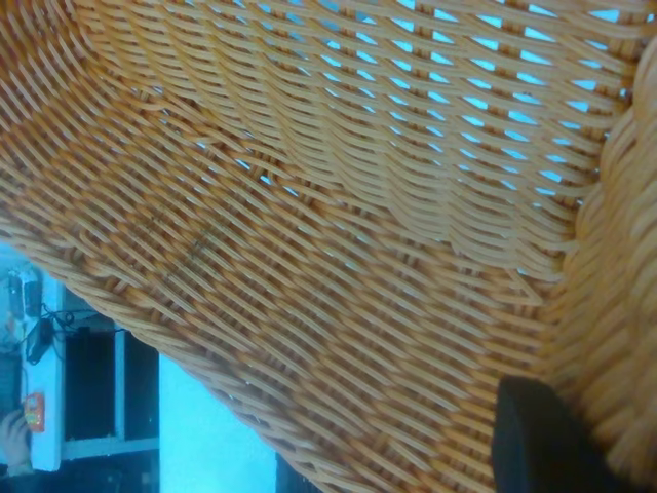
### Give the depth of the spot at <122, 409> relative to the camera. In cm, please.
approx. 143.8 cm

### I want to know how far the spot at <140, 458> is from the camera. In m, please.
approx. 1.420 m

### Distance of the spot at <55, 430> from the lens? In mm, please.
approx. 1364 mm

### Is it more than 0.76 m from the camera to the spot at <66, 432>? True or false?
true

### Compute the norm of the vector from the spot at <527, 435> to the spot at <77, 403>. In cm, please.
approx. 146.5 cm

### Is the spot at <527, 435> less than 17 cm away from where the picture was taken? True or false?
true

